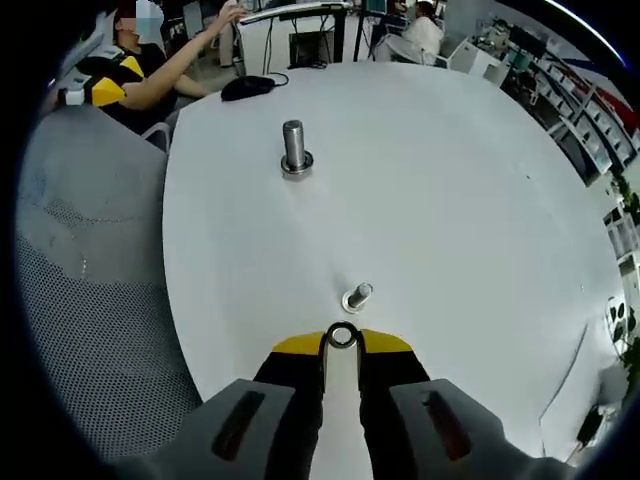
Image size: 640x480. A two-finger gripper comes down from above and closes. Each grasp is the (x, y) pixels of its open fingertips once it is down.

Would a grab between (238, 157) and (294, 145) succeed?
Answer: No

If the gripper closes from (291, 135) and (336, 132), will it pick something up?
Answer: No

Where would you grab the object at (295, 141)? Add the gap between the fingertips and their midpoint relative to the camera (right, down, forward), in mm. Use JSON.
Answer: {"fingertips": [[273, 156], [317, 141]], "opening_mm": 49, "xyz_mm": [-40, -91, 202]}

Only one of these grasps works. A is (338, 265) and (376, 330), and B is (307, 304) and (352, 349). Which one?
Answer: A

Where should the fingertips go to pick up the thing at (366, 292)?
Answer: [[339, 286], [371, 313]]

